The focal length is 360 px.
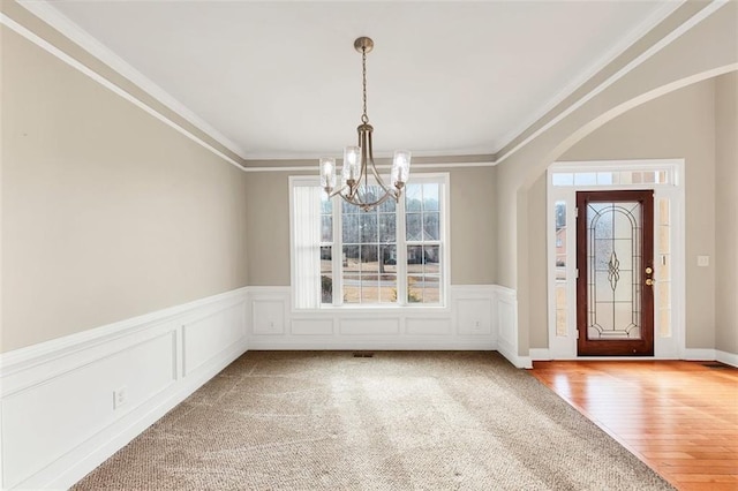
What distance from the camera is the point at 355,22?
2043mm

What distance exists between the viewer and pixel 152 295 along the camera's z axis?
285 cm

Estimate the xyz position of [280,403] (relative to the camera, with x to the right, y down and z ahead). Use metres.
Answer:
(-0.79, 1.41, 3.19)

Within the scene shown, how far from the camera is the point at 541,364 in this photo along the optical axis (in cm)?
421

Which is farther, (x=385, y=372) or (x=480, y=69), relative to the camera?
(x=385, y=372)

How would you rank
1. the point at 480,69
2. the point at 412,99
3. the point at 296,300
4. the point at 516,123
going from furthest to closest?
the point at 296,300
the point at 516,123
the point at 412,99
the point at 480,69

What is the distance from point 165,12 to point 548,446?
3.60 metres

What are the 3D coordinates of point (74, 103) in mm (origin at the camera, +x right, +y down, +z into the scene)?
(-1765, -853, 2143)

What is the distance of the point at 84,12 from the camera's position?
197cm

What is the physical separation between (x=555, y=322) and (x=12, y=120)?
505 centimetres

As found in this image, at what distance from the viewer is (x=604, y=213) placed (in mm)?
4406

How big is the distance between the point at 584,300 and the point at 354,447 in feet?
11.2

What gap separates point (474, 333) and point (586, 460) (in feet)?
8.17

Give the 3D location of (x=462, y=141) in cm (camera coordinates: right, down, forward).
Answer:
(116, -128, 440)

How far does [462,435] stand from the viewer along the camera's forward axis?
2.64 metres

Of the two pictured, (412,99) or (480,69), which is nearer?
(480,69)

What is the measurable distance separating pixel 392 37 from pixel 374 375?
319 centimetres

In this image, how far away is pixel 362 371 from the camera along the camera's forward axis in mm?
4012

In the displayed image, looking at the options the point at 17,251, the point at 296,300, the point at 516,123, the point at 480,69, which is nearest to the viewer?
the point at 17,251

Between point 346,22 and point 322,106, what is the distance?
4.05ft

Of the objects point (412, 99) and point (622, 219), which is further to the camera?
point (622, 219)

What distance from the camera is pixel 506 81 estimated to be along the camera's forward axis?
281 centimetres

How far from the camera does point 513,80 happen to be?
9.18 feet
